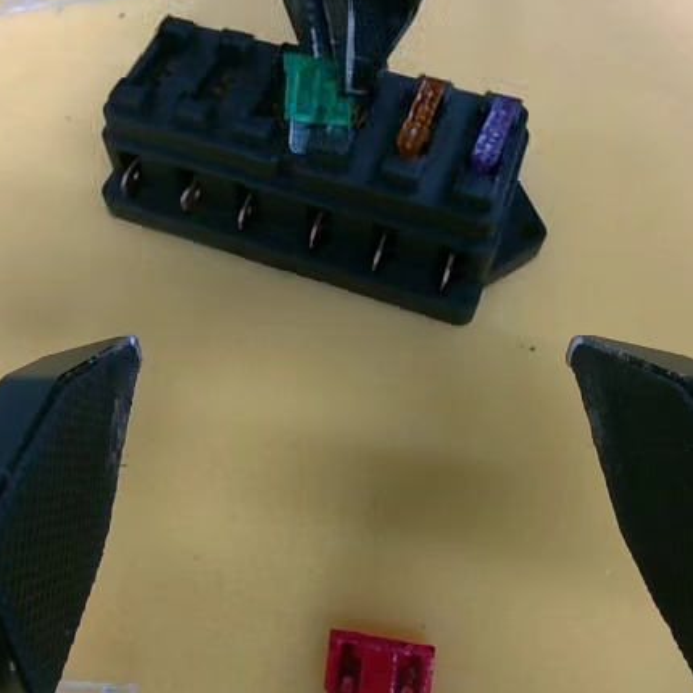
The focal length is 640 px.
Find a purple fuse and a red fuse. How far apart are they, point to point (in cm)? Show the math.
Purple fuse: at (492, 134), depth ≈ 12.7 cm
Red fuse: at (381, 668), depth ≈ 10.7 cm
Offset across the image ≈ 10.0 cm
Depth offset = 12.7 - 10.7 = 2.0 cm
Straight-line distance = √(offset across the image² + depth offset²) = √(10.0² + 2.0²) = 10.2 cm
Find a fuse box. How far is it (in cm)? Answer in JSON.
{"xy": [319, 181], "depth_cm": 13.0}
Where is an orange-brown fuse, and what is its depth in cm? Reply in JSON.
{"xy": [421, 113], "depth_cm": 12.9}
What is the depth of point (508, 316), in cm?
14.5
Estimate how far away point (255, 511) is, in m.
0.124
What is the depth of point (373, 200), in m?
0.130
